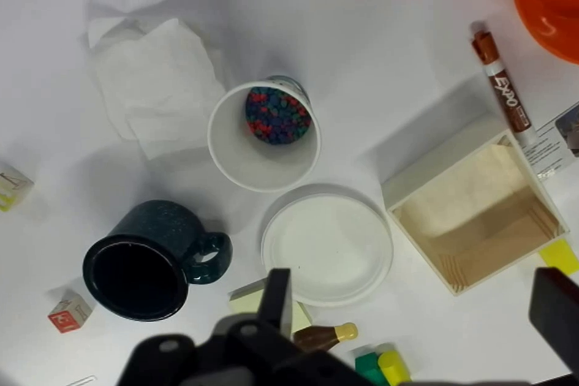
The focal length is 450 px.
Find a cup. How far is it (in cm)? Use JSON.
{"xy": [266, 167], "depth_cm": 42.2}
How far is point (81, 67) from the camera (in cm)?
43.1
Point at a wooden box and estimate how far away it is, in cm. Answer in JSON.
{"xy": [470, 209], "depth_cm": 49.2}
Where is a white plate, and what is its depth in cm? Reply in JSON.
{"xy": [326, 236], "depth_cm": 51.1}
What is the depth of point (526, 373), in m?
0.616
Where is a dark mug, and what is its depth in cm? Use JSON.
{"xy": [141, 265], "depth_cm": 48.8}
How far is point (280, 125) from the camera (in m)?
0.439
